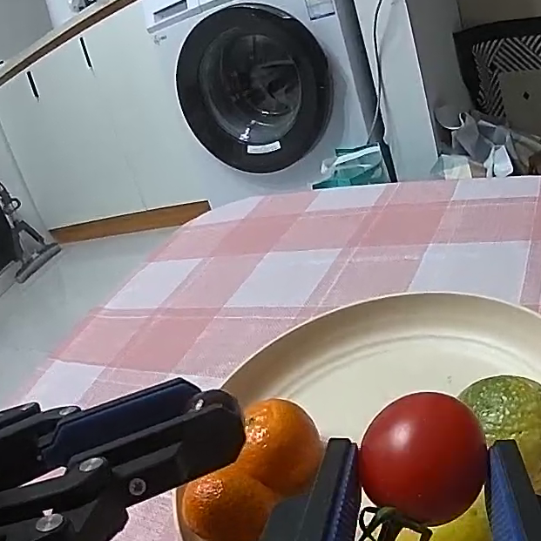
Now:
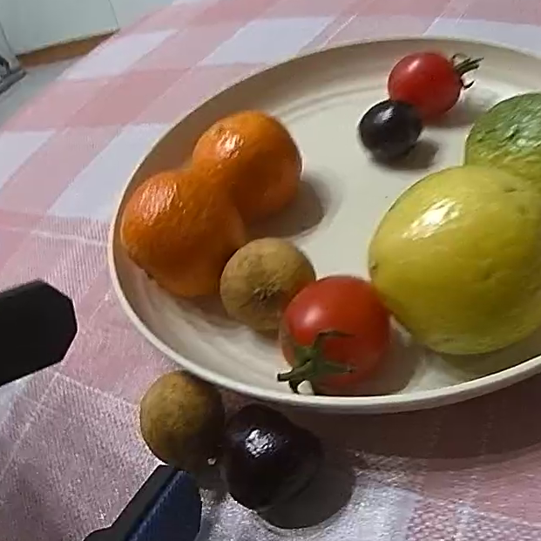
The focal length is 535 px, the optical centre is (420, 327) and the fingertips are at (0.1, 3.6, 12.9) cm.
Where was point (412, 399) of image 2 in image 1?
out of view
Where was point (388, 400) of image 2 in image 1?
out of view
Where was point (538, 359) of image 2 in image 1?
out of view
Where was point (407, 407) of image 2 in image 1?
out of view
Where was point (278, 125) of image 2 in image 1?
[296, 407]
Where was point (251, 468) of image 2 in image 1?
out of view
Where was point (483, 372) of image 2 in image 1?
out of view
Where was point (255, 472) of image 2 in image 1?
out of view
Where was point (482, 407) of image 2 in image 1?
out of view
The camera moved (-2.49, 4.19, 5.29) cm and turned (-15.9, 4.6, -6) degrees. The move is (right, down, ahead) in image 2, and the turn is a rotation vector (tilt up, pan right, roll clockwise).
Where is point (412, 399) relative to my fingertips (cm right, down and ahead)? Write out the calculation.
Match in image 1: out of view, so can't triangulate
Depth by eye ≈ 12.6 cm
Right of the camera = (x − centre x) × depth ÷ focal length = (412 − 420) × 12.6 ÷ 535 = -0.2 cm
Down from the camera = (y − centre y) × depth ÷ focal length = (399 − 327) × 12.6 ÷ 535 = 1.7 cm
Offset = (right, down, depth) − fingertips = (-0.2, 1.7, 12.6) − (0.1, 3.6, 12.9) = (-0.3, -1.9, -0.3) cm
Between the fingers? no
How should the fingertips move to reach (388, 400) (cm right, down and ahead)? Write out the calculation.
Match in image 1: out of view, so can't triangulate
Depth by eye ≈ 12.6 cm
Right of the camera = (x − centre x) × depth ÷ focal length = (388 − 420) × 12.6 ÷ 535 = -0.8 cm
Down from the camera = (y − centre y) × depth ÷ focal length = (400 − 327) × 12.6 ÷ 535 = 1.7 cm
Offset = (right, down, depth) − fingertips = (-0.8, 1.7, 12.6) − (0.1, 3.6, 12.9) = (-0.9, -1.9, -0.3) cm
Between the fingers? no
